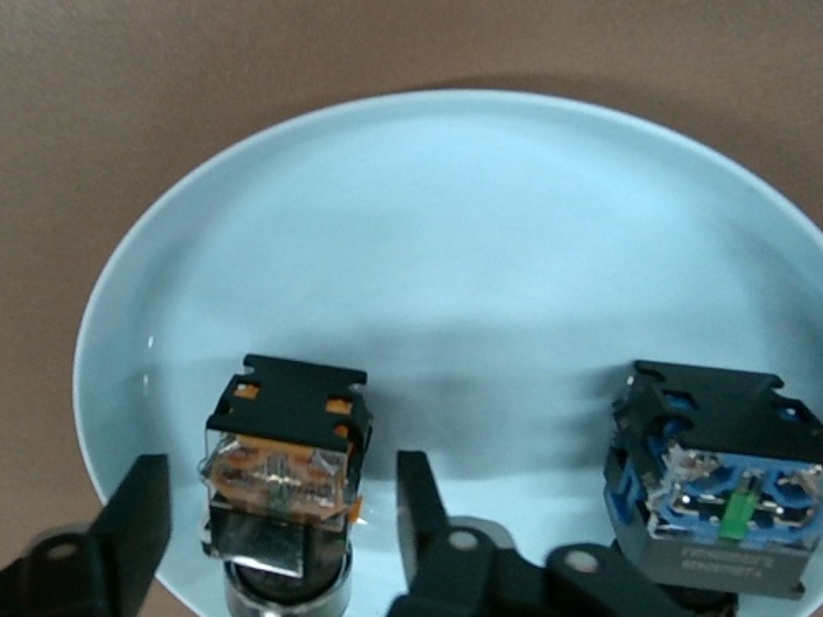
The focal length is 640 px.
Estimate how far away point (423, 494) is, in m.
0.137
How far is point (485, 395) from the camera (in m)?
0.159
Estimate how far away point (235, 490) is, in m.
0.147
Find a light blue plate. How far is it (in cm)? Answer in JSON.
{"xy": [485, 238], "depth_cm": 14.0}
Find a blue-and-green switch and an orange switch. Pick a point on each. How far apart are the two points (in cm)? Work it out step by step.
Blue-and-green switch: at (724, 502), depth ≈ 12.8 cm
Orange switch: at (284, 470), depth ≈ 14.2 cm
Difference across the image ≈ 9.0 cm
Depth difference = 14.2 - 12.8 = 1.4 cm
Straight-line distance = sqrt(difference across the image^2 + depth difference^2) = sqrt(9.0^2 + 1.4^2) = 9.1 cm
